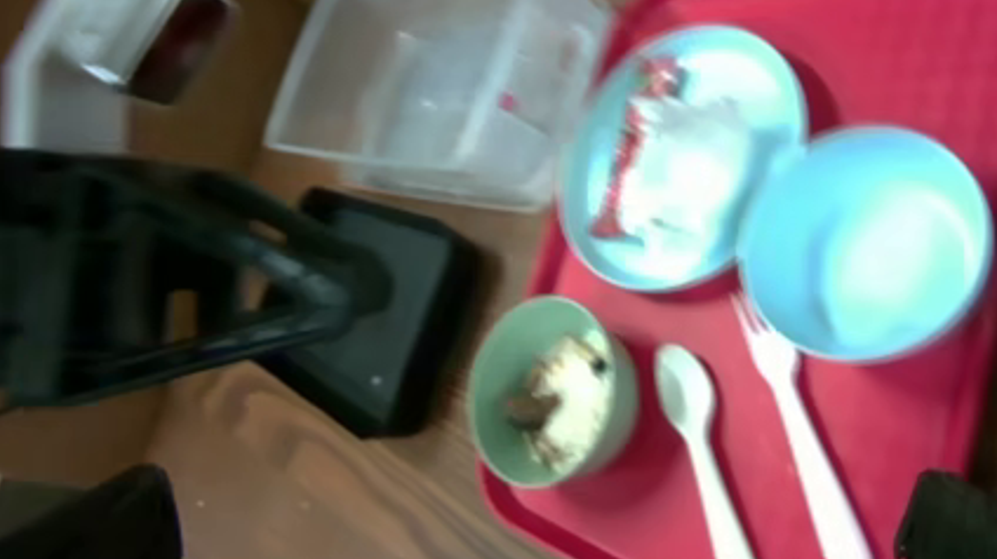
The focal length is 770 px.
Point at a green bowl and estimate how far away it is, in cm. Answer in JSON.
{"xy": [546, 318], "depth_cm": 51.8}
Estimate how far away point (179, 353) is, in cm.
20.4
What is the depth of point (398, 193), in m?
0.73
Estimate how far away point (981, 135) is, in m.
0.39
